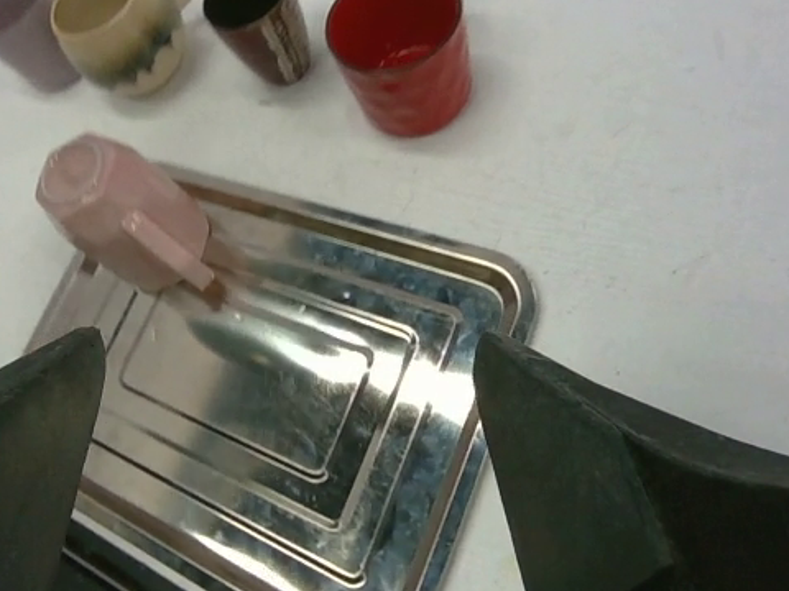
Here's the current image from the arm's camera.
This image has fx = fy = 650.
What's the camera depth reading for the matte pink mug at (117,209)? -> Roughly 41.5cm.
Judging by the image, how wide do you think the matte pink mug at (117,209) is? -> Roughly 7.7cm.
Check the length of the matte pink mug at (117,209). -> Roughly 15.1cm.
i need the depth for the ridged steel tray at (436,414) -> Roughly 38.8cm.
